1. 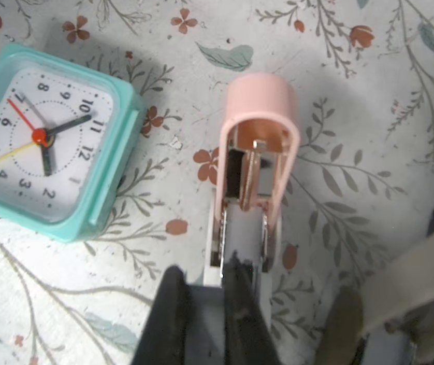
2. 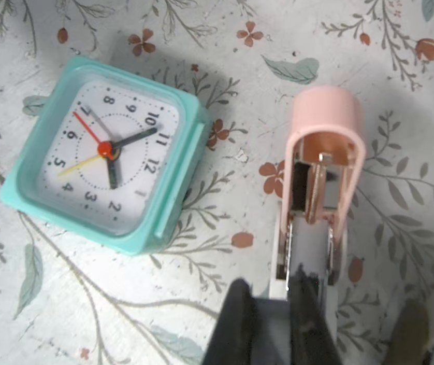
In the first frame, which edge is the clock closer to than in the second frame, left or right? left
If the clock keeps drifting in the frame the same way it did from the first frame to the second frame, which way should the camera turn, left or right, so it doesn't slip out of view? right
